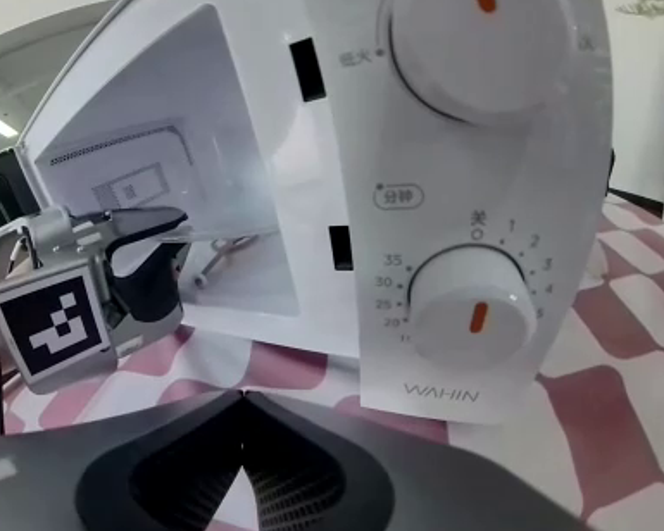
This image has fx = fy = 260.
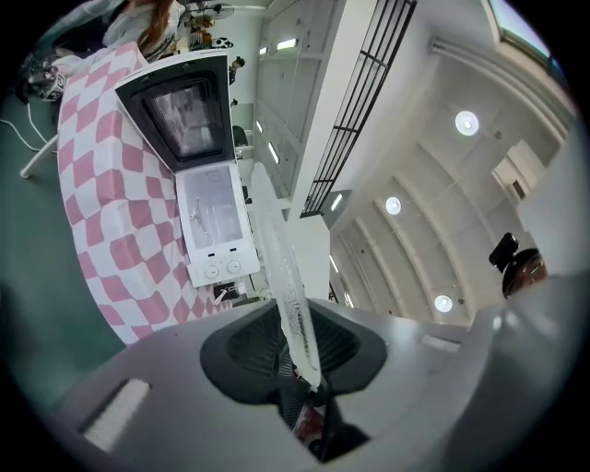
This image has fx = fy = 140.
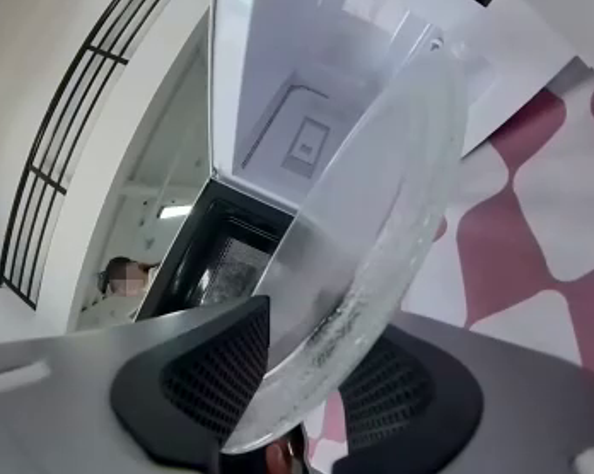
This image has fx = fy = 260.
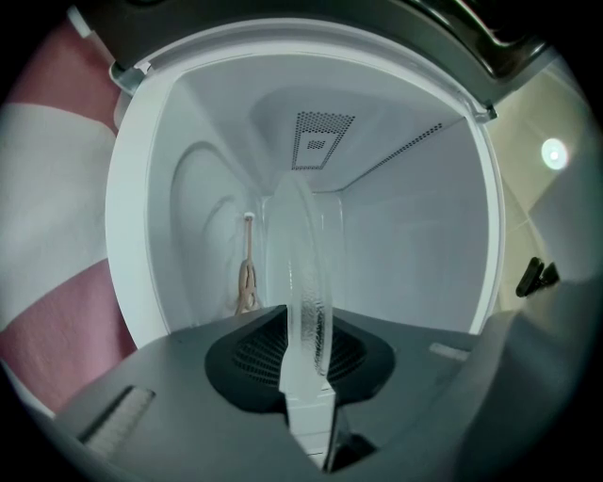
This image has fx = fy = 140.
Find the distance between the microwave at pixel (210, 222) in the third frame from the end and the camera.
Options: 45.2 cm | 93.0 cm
45.2 cm
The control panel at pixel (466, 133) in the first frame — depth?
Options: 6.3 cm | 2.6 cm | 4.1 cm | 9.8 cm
6.3 cm
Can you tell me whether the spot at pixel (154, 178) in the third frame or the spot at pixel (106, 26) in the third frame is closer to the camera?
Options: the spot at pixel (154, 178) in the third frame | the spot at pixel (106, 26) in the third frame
the spot at pixel (106, 26) in the third frame
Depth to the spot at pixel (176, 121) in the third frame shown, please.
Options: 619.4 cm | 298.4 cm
298.4 cm
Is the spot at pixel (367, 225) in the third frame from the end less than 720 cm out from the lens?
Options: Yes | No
Yes
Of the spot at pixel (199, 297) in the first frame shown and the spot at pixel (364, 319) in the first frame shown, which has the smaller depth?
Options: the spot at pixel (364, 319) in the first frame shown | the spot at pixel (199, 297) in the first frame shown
the spot at pixel (364, 319) in the first frame shown
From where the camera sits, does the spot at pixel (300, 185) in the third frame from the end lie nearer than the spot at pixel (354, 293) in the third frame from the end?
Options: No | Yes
Yes
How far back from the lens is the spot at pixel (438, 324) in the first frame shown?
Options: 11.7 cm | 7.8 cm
7.8 cm
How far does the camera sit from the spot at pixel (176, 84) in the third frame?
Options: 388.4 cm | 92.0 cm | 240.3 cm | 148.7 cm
240.3 cm
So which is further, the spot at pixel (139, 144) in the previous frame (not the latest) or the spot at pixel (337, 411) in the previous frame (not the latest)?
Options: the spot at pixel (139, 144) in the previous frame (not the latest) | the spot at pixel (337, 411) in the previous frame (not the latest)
the spot at pixel (139, 144) in the previous frame (not the latest)
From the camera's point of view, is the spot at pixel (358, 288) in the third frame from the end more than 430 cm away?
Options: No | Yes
Yes
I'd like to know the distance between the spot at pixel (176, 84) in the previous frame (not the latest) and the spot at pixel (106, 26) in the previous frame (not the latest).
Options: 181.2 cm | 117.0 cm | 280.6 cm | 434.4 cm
117.0 cm
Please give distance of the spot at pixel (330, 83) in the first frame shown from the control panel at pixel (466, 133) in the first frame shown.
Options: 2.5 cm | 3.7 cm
3.7 cm
